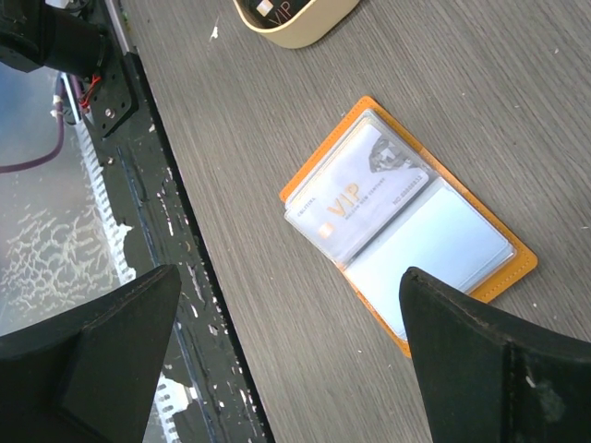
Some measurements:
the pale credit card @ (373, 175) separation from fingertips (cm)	13.8
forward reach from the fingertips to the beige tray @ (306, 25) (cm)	22.1
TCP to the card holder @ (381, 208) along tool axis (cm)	9.9
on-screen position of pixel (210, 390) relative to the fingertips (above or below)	below
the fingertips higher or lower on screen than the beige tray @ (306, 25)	lower
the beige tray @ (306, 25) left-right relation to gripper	right
